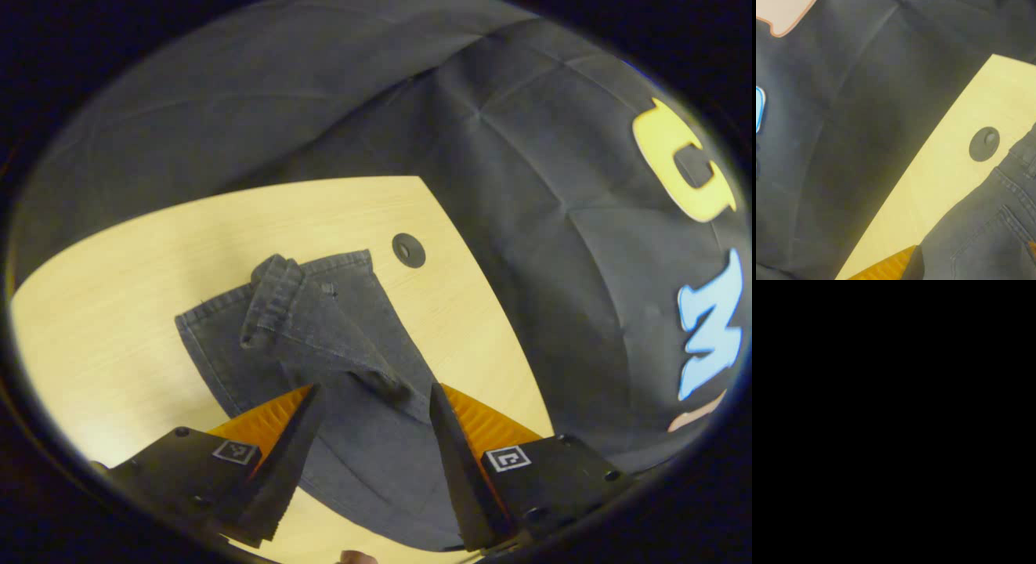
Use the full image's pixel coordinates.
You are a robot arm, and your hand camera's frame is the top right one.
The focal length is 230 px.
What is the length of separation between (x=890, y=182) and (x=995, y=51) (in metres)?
0.462

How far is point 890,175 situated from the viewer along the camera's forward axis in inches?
22.97

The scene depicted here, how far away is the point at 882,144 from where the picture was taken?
0.540 meters

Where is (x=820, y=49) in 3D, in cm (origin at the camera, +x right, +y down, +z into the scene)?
(-17.4, -21.2, 42.1)

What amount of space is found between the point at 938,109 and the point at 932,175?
0.210 meters

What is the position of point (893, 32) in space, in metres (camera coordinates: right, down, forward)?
(-0.022, -0.254, 0.427)

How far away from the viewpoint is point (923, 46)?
0.446m

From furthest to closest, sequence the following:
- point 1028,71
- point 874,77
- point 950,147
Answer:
point 874,77, point 950,147, point 1028,71

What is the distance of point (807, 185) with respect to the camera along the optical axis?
57.3 cm

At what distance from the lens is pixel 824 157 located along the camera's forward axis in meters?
0.534

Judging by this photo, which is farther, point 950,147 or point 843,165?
point 843,165

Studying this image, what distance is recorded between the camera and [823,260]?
2.543ft

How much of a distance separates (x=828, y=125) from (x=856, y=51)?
190 millimetres

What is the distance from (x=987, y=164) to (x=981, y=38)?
351mm

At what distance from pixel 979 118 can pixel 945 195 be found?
0.481 ft

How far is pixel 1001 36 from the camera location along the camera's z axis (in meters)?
0.425

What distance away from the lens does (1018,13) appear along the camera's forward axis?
0.374m

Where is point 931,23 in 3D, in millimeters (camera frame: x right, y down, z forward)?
(55, -284, 422)

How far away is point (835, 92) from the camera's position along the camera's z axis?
46.8cm

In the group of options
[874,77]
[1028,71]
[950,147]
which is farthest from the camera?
[874,77]

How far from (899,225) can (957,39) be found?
1.513 feet

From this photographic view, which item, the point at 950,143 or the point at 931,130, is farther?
the point at 931,130

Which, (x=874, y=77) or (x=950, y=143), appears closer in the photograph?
(x=950, y=143)
